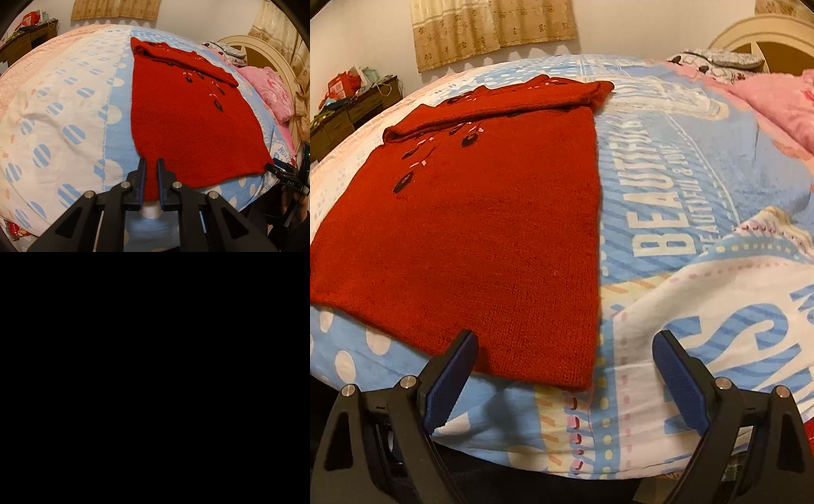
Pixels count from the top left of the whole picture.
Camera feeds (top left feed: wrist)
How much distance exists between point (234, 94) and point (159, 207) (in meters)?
0.350

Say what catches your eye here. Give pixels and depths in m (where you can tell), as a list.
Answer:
- cream headboard [258,52]
- red knit sweater [186,120]: 0.158 m
- bed cover [64,109]: 0.128 m

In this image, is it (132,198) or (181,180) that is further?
(181,180)

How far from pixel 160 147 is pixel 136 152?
0.091ft

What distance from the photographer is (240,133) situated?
18.1 cm

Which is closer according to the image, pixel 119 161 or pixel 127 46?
pixel 119 161

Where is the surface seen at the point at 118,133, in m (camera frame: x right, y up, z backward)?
(-0.039, -0.002, -0.134)

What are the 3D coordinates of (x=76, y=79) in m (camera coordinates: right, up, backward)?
(-0.135, 0.096, -0.167)

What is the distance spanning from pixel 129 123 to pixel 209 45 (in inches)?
63.52

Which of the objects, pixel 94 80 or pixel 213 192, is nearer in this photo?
pixel 213 192

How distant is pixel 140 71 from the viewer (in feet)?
0.664

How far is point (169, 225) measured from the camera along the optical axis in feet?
0.323

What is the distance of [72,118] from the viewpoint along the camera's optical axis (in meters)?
0.126

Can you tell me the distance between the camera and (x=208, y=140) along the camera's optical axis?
0.151 m

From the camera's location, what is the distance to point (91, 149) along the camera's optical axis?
11.7 cm

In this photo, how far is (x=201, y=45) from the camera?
0.914 metres

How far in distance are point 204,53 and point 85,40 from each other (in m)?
0.714

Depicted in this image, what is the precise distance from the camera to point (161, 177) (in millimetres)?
89
